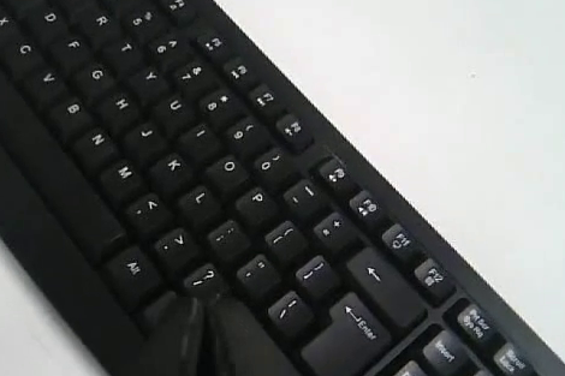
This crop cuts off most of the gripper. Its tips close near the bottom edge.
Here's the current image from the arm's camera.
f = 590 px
* **end effector approach offset of the keyboard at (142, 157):** 0.139 m
* **gripper-frame in-plane TCP move to the keyboard:** left by 0.023 m, up by 0.006 m
